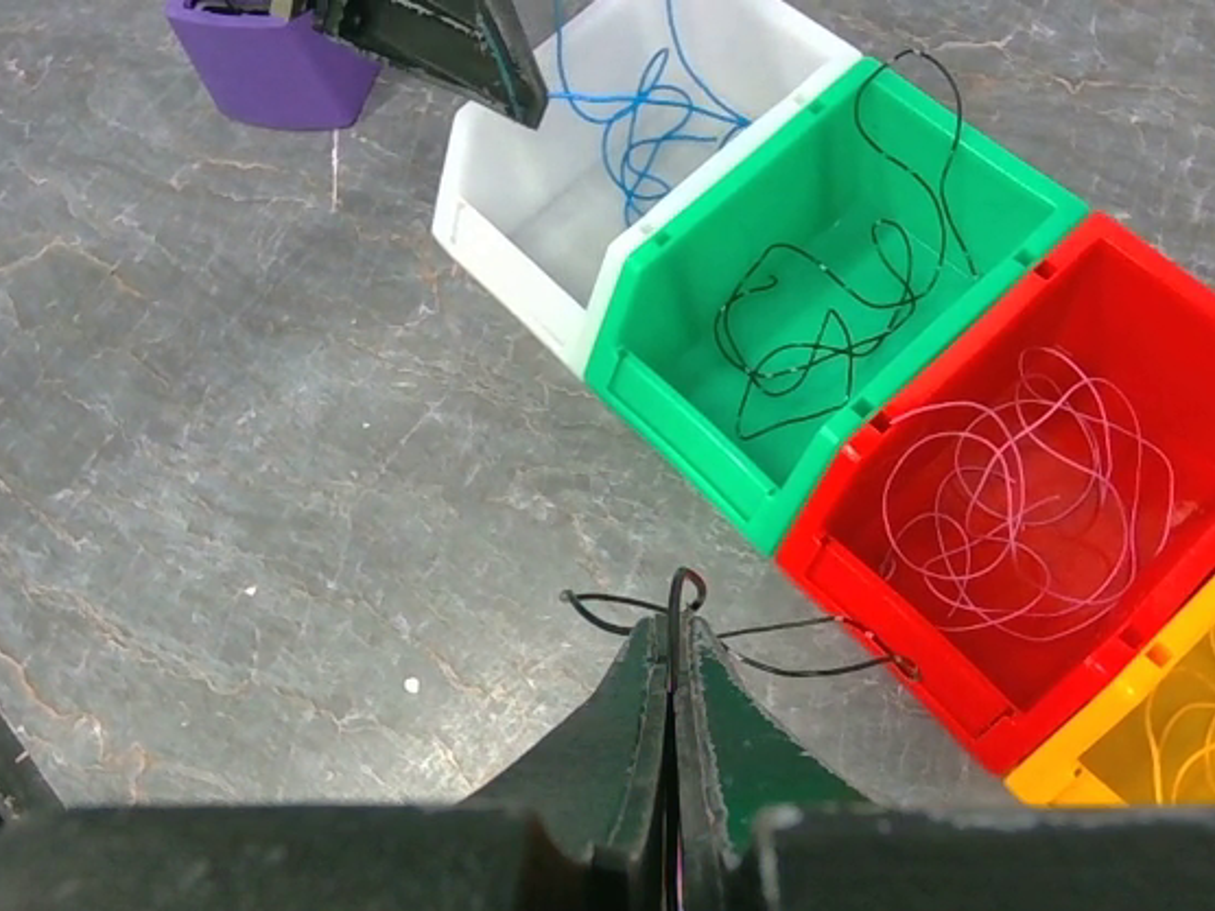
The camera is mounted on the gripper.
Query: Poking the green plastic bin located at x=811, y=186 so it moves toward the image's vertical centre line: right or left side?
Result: Right.
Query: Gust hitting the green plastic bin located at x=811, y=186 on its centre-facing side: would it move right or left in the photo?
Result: Right.
